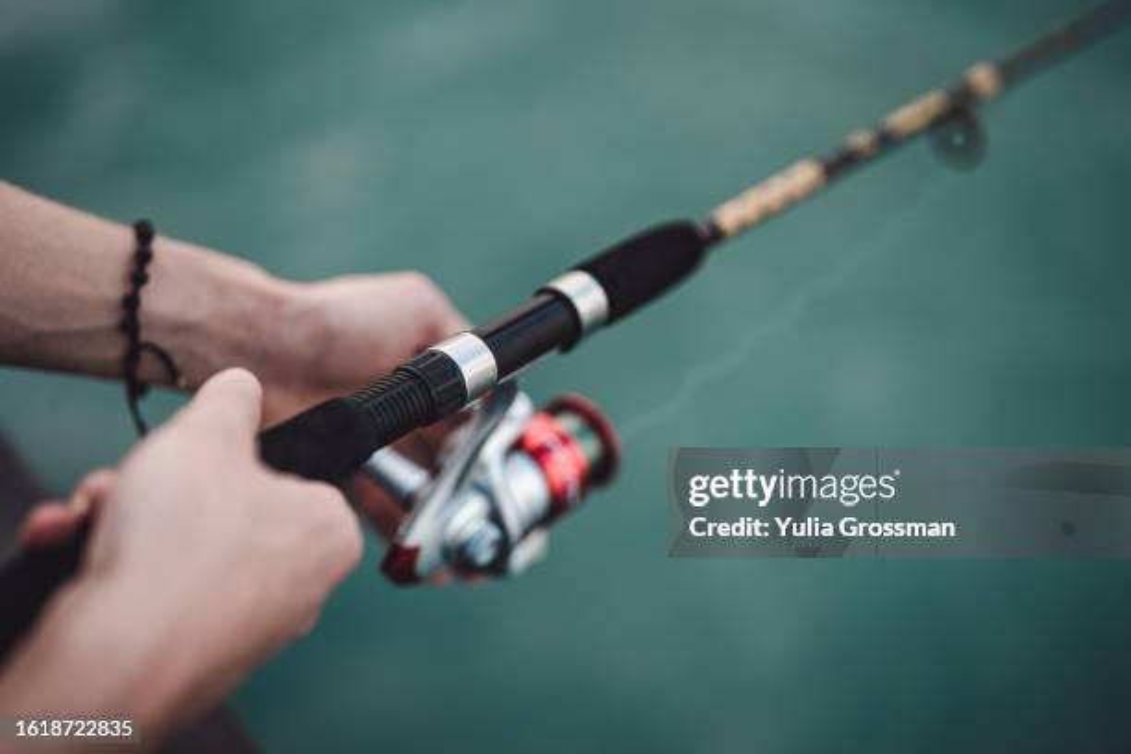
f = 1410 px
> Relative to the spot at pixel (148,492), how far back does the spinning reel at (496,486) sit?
182 mm
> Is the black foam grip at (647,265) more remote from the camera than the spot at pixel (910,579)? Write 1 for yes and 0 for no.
0
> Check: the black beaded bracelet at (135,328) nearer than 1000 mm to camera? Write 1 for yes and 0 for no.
1
